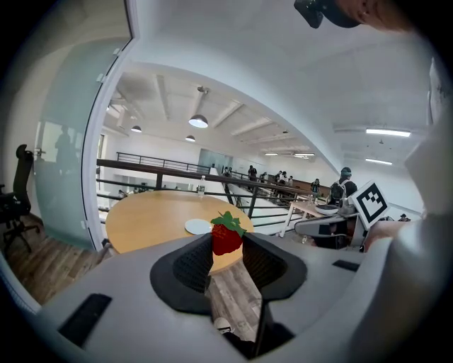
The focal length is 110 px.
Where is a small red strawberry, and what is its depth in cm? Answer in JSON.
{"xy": [227, 232], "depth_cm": 8.9}
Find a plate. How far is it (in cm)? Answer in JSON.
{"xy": [194, 226], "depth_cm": 56.6}
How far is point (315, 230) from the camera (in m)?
0.17
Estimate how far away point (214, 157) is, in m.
7.14
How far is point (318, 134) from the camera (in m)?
2.24
